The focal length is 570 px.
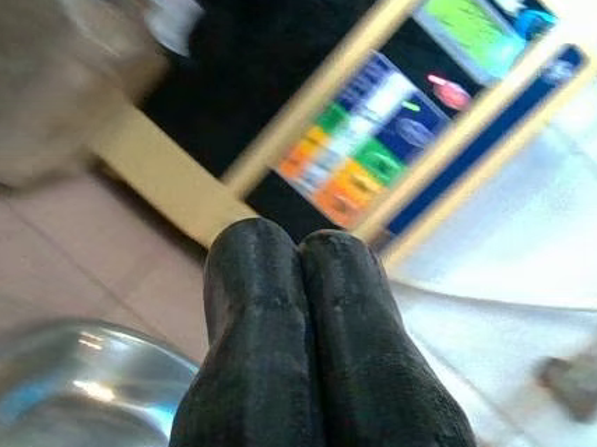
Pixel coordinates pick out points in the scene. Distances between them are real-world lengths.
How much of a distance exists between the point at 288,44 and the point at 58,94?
15.2 centimetres

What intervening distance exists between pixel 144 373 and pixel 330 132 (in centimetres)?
20.7

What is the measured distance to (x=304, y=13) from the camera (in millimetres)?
357

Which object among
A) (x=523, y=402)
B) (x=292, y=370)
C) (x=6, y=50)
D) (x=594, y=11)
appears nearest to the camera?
(x=292, y=370)

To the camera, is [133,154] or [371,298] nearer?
[371,298]

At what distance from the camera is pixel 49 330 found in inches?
7.97

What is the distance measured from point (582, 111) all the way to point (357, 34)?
300 millimetres

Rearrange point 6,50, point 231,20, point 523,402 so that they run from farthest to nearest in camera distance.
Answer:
1. point 523,402
2. point 231,20
3. point 6,50

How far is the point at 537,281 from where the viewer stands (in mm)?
585

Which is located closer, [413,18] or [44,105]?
[44,105]

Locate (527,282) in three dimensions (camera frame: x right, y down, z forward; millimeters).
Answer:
(232, 61, 586)

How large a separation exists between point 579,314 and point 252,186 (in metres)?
0.402

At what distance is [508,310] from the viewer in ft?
1.950

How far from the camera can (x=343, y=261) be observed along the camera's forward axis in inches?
3.53

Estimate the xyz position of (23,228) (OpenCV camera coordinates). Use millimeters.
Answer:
(-149, 3, 294)

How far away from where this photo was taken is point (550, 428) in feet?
2.061

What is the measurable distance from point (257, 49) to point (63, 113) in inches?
5.31

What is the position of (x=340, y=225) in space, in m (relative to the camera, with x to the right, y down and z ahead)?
(0.028, 0.002, 0.395)

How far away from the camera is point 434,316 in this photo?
1.953 ft

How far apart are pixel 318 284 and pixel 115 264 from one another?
0.277 metres

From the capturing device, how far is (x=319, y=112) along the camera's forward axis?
0.373 m

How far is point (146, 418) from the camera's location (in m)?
0.234

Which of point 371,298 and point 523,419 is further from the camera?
point 523,419
